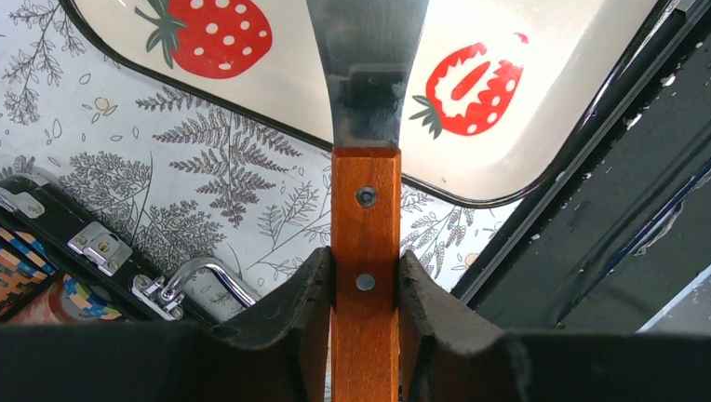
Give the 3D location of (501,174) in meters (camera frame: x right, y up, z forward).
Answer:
(0.084, 0.015, 0.228)

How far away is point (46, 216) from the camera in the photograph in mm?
218

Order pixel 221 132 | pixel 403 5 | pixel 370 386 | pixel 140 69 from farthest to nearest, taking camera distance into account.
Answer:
pixel 221 132, pixel 140 69, pixel 370 386, pixel 403 5

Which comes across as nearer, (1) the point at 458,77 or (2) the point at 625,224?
(1) the point at 458,77

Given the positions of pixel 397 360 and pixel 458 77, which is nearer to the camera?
pixel 397 360

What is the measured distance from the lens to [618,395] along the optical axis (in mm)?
30

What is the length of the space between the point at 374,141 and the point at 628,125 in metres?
0.177

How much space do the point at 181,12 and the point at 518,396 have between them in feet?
0.727

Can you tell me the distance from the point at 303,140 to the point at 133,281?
13.0cm

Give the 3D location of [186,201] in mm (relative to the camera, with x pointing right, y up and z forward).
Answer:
(-103, 0, 248)

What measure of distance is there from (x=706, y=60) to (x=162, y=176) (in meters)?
0.312

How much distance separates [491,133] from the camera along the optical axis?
22.4cm

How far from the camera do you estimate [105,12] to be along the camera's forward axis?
19.3cm

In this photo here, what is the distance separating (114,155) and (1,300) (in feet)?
0.347

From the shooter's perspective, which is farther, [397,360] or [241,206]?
[241,206]

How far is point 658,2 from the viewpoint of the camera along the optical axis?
0.610 feet

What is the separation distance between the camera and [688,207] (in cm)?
24.3

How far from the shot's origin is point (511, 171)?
0.741 ft

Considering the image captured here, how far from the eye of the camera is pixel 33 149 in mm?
234

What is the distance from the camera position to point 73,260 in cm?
22.3

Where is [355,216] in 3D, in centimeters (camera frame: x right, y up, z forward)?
(0.0, -0.5, 13.2)

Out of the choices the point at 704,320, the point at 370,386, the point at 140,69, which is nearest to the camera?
the point at 370,386

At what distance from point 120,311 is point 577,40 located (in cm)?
29.0
